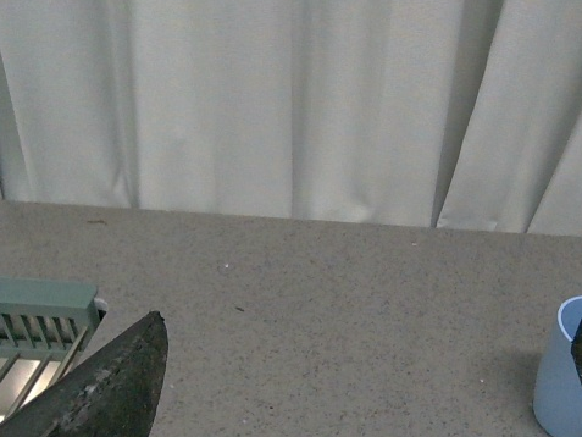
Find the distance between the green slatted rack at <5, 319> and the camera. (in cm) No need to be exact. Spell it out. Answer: fifty centimetres
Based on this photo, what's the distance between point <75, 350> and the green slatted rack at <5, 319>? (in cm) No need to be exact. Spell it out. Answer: eight centimetres
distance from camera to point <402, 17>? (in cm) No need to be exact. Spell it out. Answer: fifty-one centimetres
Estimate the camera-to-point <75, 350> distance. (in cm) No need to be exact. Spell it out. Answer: forty-nine centimetres
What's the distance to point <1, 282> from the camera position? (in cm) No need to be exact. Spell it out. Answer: fifty-one centimetres
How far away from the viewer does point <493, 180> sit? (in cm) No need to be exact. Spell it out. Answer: sixty-one centimetres
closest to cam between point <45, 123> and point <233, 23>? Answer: point <233, 23>
